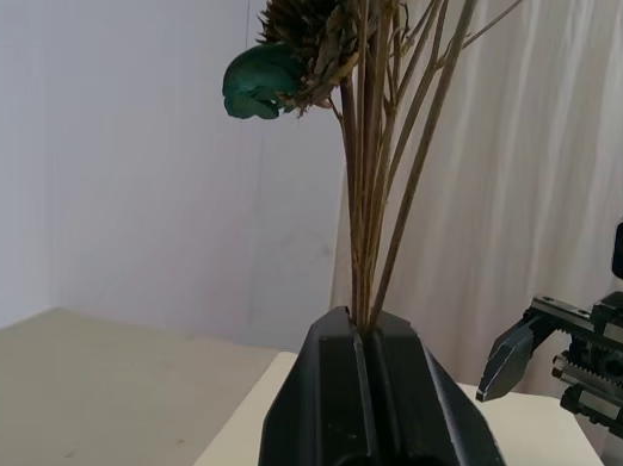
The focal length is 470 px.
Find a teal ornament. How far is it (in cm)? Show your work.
Position in the image: (263, 80)
Opposite edges: (261, 44), (261, 118)
Size in pixels = 118 − 44 = 74 px
Real size ≈ 1.5 cm
Distance from the camera = focal length × real size / size in pixels = 470 × 1.5 / 74 = 9.5 cm
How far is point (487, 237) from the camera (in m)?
1.195
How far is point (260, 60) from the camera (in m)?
0.096
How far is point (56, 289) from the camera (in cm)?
81.9
